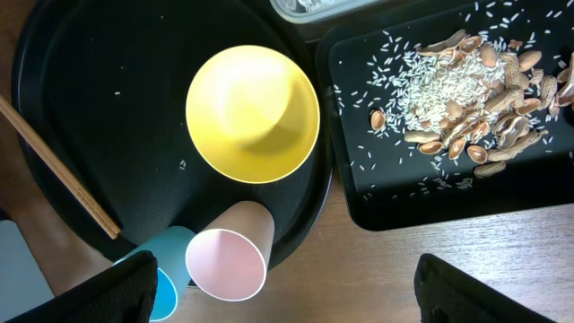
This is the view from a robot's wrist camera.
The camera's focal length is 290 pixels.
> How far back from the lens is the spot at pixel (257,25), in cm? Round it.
The spot at pixel (257,25) sits about 27 centimetres away.
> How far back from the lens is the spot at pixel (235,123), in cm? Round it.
The spot at pixel (235,123) sits about 30 centimetres away.
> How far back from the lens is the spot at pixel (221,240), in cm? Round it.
The spot at pixel (221,240) sits about 30 centimetres away.
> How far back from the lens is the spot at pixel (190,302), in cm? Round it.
The spot at pixel (190,302) sits about 40 centimetres away.
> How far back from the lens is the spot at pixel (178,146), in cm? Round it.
The spot at pixel (178,146) sits about 33 centimetres away.
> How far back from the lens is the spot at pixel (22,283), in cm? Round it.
The spot at pixel (22,283) sits about 41 centimetres away.
